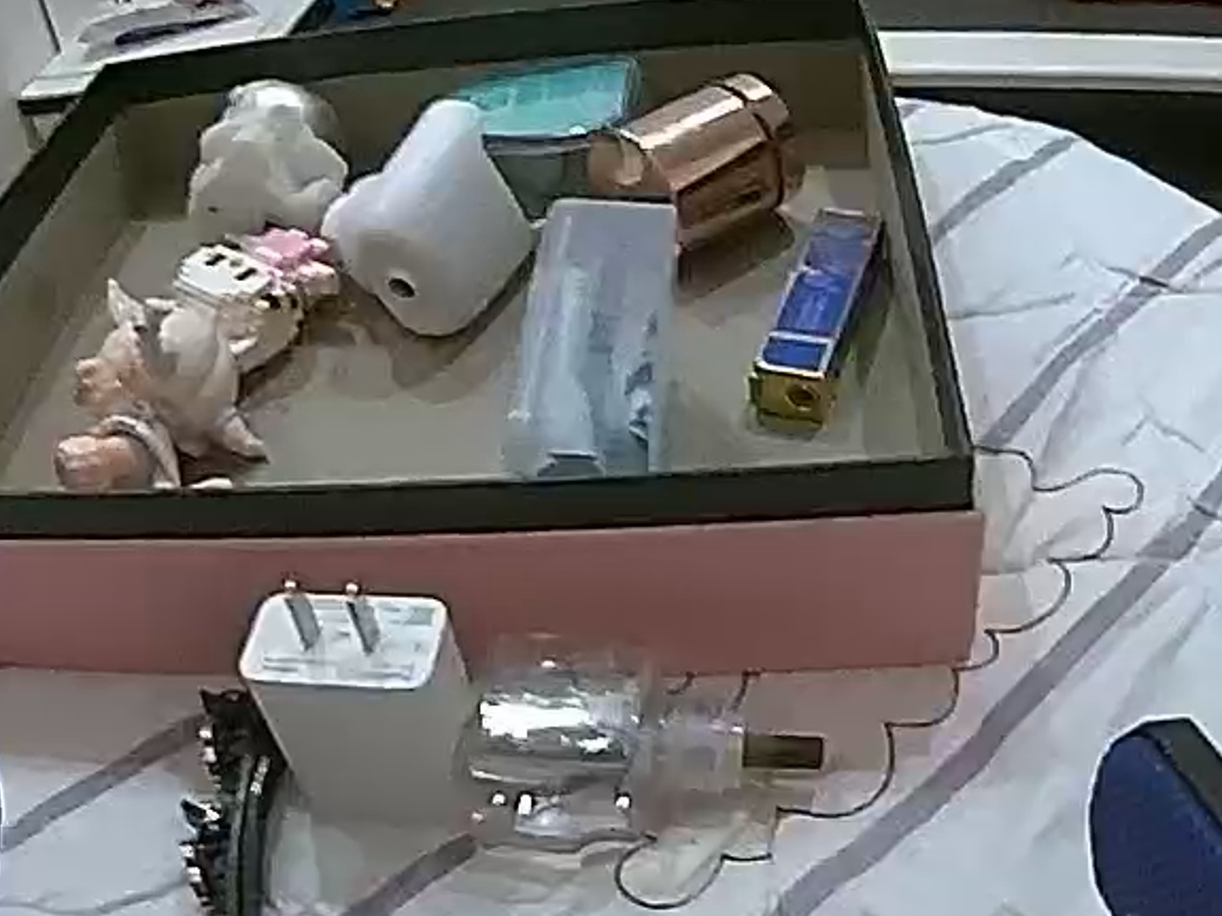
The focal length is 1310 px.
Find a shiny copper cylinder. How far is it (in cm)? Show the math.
Location: (708, 156)
Edges: (670, 103), (727, 233)
Span in the image = sqrt((727 - 670)^2 + (233 - 103)^2) = 142 px
Actual span: about 4.2 cm
Distance from the camera = focal length * actual span / span in the image = 1310 * 4.2 / 142 = 38.7 cm
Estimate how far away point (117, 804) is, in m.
0.28
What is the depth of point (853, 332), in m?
0.36
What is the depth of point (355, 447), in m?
0.36
